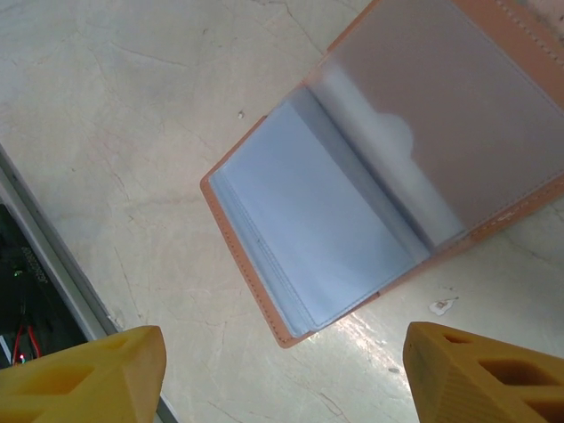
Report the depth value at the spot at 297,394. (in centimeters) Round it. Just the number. 17
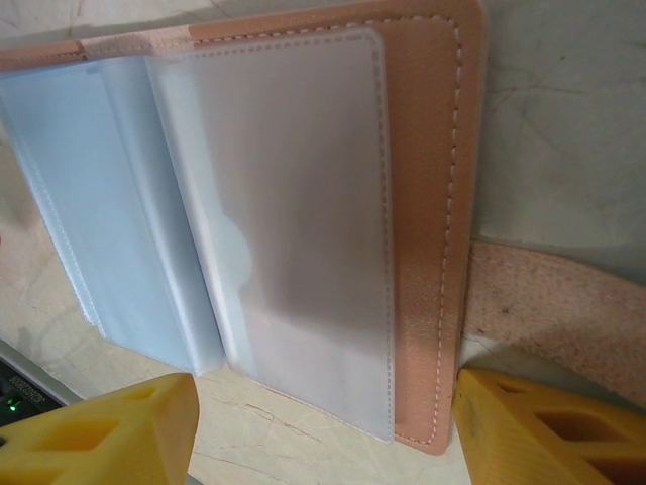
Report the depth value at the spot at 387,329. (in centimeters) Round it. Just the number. 9
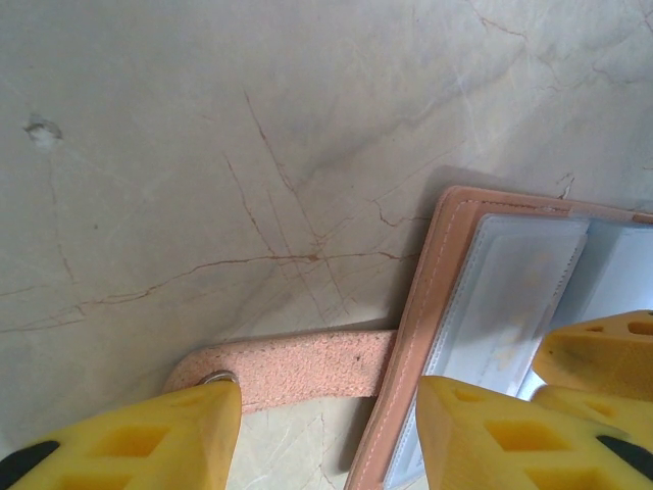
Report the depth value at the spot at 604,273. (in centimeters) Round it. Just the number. 14
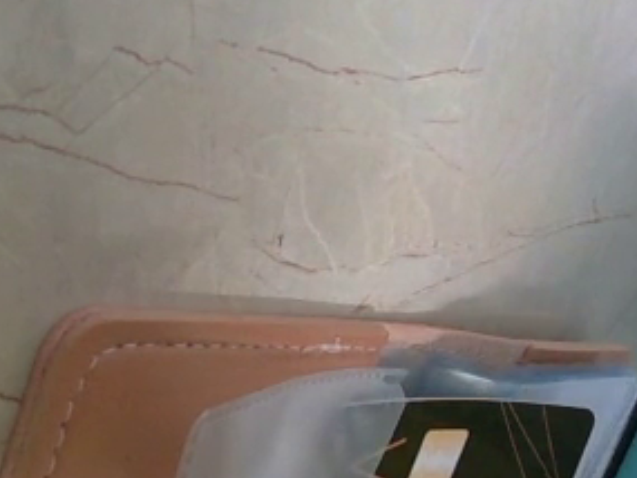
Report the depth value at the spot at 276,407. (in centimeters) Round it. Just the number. 11
